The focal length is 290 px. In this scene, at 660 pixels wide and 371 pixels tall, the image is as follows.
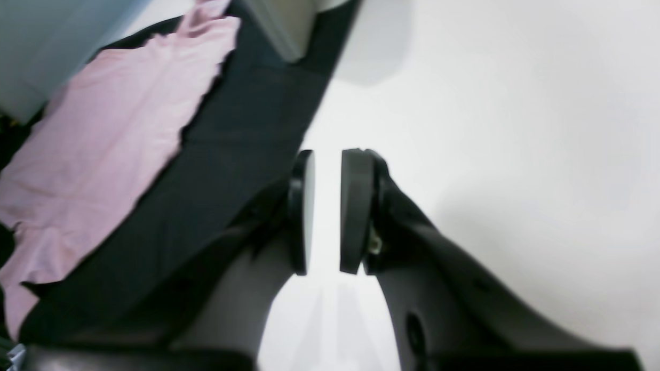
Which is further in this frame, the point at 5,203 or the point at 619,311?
the point at 5,203

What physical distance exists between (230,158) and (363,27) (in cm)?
22.2

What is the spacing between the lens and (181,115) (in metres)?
0.44

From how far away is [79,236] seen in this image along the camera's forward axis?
0.40m

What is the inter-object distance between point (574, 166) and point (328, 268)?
16.8 centimetres

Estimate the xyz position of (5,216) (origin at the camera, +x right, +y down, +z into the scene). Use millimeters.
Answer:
(-631, 60, 569)

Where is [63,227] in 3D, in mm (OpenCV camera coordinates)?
(-391, 62, 433)

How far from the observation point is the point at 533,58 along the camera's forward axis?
21.7 centimetres

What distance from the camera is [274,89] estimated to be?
0.37 m

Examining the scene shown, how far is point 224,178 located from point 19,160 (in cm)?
71.6

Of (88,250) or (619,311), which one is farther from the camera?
(88,250)

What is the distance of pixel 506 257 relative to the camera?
0.526 feet

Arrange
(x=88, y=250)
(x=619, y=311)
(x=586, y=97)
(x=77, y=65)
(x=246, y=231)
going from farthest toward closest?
(x=77, y=65) → (x=88, y=250) → (x=586, y=97) → (x=619, y=311) → (x=246, y=231)

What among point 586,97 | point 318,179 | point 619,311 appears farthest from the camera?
point 318,179

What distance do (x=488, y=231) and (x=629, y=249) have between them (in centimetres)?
6.3

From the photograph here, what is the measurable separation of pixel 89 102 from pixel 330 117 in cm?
66.0

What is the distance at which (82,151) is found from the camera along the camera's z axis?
21.41 inches

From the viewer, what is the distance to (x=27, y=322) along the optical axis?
13.94 inches

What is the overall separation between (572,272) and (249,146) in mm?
298

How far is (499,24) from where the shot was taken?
0.25 metres

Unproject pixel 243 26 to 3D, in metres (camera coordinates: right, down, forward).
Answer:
(-0.155, -0.284, 0.526)

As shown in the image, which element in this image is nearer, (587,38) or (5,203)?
(587,38)

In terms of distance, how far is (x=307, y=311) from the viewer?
0.20 meters
